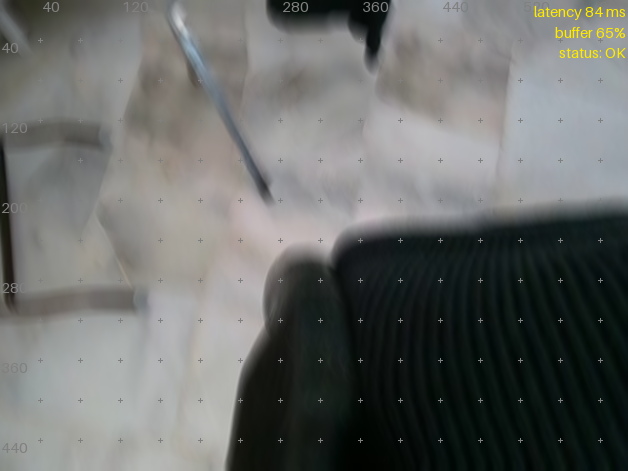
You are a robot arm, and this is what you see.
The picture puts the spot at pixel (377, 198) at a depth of 94.9 cm.
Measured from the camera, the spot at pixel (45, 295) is 90.3 cm away.
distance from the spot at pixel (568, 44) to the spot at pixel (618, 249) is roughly 129.7 cm
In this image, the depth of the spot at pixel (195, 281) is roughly 89.2 cm.
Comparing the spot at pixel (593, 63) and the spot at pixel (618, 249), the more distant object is the spot at pixel (593, 63).
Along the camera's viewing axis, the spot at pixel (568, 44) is 111.1 cm out.
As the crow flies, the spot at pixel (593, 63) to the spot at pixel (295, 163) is 76.8 cm.
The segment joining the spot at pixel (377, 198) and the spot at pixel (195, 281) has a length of 41.9 cm.
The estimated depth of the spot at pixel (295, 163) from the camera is 100.4 cm.
